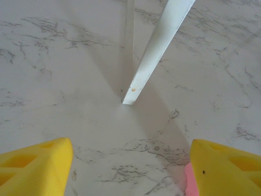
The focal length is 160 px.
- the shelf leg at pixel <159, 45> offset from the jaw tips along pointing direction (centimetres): 2.7
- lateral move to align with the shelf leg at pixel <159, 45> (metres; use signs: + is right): 0.016
